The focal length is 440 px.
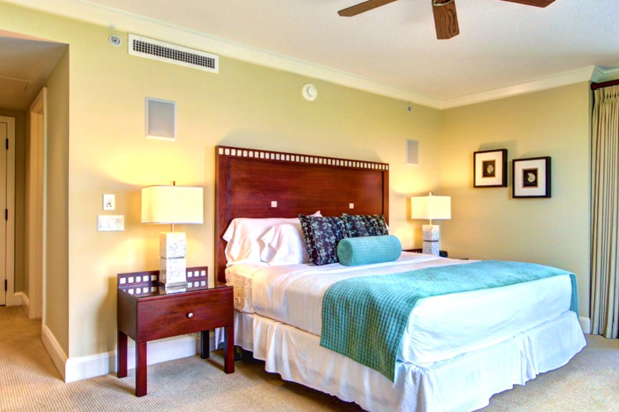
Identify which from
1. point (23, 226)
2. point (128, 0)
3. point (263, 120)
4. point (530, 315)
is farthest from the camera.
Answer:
point (23, 226)

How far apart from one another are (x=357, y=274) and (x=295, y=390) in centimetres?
89

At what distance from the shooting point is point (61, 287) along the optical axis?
3.68m

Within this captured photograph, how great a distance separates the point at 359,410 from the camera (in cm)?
263

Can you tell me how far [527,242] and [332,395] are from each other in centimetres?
309

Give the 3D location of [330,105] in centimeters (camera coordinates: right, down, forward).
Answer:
(24, -106, 474)

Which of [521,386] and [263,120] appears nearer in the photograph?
[521,386]

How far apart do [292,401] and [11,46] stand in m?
3.20

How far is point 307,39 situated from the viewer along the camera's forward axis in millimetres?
3911

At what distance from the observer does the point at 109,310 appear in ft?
11.7

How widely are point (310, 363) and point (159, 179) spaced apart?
1964 mm

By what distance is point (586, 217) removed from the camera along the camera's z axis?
409 cm

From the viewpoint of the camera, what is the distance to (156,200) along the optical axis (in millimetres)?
3307

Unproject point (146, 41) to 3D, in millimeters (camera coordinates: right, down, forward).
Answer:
(-1230, -1268, 3710)

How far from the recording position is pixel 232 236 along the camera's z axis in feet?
12.9

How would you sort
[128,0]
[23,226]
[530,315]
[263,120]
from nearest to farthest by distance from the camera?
[530,315] < [128,0] < [263,120] < [23,226]

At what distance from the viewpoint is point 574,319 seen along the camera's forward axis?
3163 millimetres

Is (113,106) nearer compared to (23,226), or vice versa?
(113,106)

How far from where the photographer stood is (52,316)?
160 inches

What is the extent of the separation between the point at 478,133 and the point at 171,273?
3.81m

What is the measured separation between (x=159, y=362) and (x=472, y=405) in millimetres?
2515

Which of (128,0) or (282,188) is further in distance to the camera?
(282,188)

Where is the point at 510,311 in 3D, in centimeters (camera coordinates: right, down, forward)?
(126, 67, 259)
